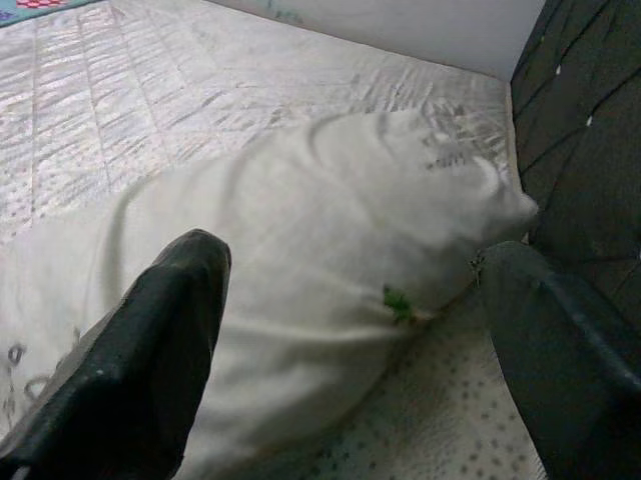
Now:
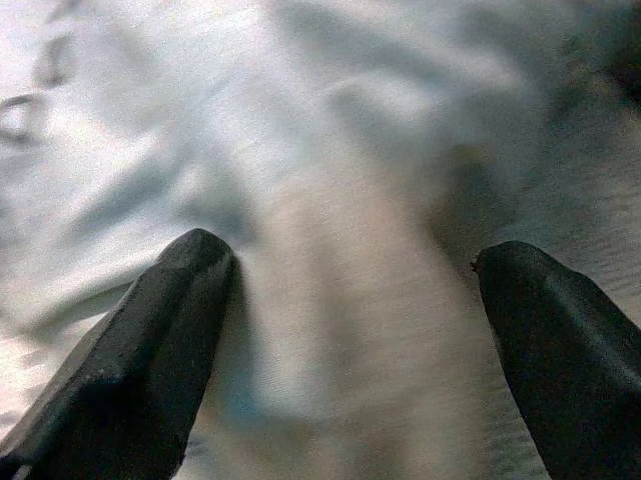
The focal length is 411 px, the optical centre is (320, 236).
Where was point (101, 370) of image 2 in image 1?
on the gripper
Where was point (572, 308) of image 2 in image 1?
on the gripper
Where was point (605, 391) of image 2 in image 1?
on the gripper
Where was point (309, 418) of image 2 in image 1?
out of view
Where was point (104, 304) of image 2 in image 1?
out of view
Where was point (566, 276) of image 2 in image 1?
on the gripper
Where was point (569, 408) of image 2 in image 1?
on the gripper
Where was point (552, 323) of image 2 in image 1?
on the gripper
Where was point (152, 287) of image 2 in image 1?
on the gripper
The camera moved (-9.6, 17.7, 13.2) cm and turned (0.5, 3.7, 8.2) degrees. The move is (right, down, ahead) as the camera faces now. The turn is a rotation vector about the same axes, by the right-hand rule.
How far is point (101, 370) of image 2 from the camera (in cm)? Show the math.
In image 1: it moves with the camera, so can't triangulate
Depth: about 5.7 cm
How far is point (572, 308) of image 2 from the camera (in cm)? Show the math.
In image 1: it moves with the camera, so can't triangulate
Depth: about 6.9 cm
